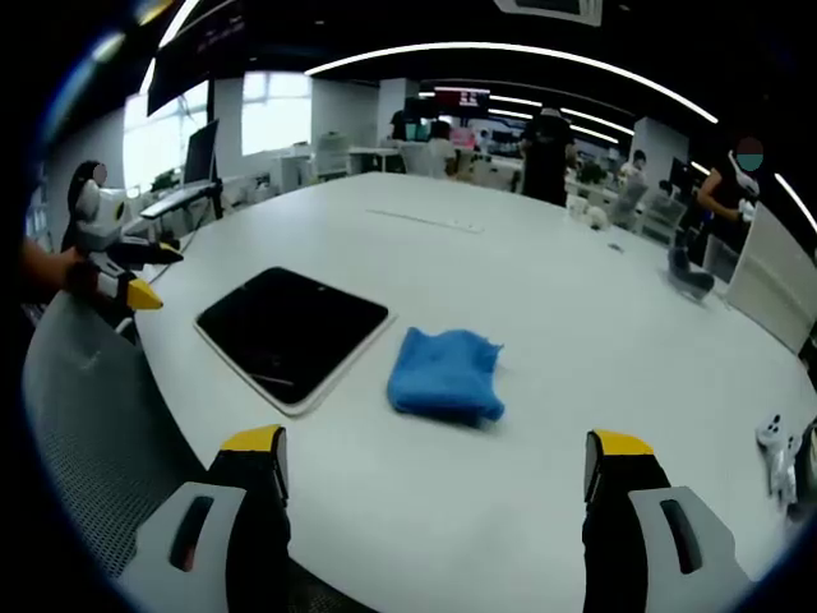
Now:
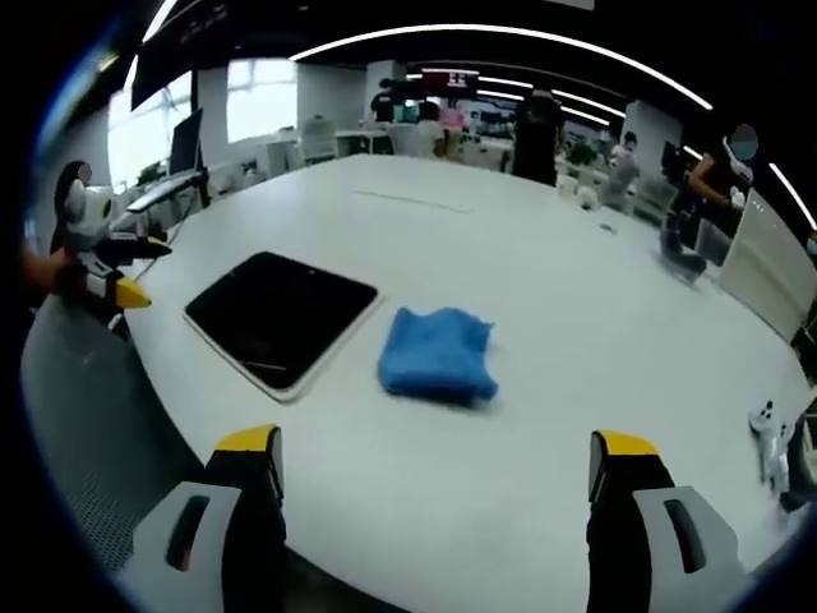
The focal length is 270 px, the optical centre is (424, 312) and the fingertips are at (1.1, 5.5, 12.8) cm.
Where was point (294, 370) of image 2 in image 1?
[303, 386]
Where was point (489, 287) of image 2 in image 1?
[498, 309]
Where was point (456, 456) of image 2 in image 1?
[460, 475]
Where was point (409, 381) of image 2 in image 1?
[416, 400]
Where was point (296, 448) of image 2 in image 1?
[303, 463]
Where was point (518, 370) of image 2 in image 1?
[525, 390]
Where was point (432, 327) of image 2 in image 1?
[440, 348]
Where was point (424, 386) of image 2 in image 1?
[431, 406]
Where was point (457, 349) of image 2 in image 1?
[465, 370]
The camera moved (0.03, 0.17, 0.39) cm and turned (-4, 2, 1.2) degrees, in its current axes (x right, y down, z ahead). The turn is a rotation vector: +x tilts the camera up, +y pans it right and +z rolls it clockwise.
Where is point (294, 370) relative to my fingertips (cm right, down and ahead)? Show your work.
Match in image 1: (303, 386)
Lens distortion: small
Without the rotation = (303, 386) rotated by (4, -2, -1.2) degrees = (295, 370)
Parallax in x = 295 - 294 = 1 px, too small to triangulate
Depth: about 20.4 cm
Right of the camera: about -11.0 cm
Down from the camera: about 5.0 cm
Offset = (right, down, depth) - fingertips = (-11.0, 5.0, 20.4) - (1.1, 5.5, 12.8) = (-12.1, -0.5, 7.6) cm
If I closed now, would that point be between the fingertips? no
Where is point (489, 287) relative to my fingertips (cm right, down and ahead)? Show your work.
Match in image 1: (498, 309)
Lens distortion: small
Without the rotation = (498, 309) rotated by (4, -2, -1.2) degrees = (488, 289)
Parallax in y = 289 - 287 = 2 px, too small to triangulate
Depth: about 32.5 cm
Right of the camera: about 8.0 cm
Down from the camera: about -3.0 cm
Offset = (right, down, depth) - fingertips = (8.0, -3.0, 32.5) - (1.1, 5.5, 12.8) = (6.9, -8.5, 19.7) cm
If I closed now, would that point be between the fingertips? no
